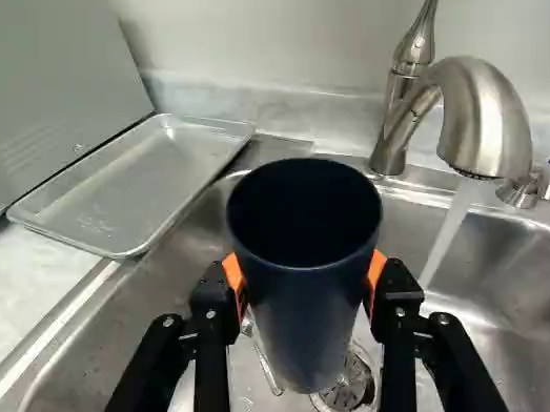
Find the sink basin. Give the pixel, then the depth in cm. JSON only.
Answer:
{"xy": [504, 340], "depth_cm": 36.2}

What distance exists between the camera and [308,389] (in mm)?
187

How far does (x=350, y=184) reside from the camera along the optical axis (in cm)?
15.0

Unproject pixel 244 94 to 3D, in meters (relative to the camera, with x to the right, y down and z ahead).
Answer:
(-0.057, -0.217, 0.491)

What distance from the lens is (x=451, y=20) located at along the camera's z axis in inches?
12.43

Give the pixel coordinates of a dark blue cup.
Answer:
(310,304)

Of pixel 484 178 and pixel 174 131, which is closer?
pixel 484 178

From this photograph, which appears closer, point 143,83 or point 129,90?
point 129,90

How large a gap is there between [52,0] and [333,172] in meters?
0.470

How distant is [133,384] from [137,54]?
63.8cm

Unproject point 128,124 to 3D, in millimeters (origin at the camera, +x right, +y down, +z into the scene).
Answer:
(-277, -156, 508)

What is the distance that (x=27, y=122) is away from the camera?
14.46 inches

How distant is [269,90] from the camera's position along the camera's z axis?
0.468 meters

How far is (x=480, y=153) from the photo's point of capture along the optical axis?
13.3 centimetres

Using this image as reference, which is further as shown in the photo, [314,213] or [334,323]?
[314,213]

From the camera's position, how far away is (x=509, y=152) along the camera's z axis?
0.129m

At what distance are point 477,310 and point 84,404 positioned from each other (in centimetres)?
55.7

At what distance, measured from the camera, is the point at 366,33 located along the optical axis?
368 millimetres

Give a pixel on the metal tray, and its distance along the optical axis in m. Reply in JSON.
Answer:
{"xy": [125, 188], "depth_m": 0.428}

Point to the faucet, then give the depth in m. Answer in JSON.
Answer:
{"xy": [488, 120], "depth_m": 0.133}

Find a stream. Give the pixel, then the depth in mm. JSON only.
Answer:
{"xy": [446, 235], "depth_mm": 182}

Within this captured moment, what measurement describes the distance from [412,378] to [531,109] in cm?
47.2
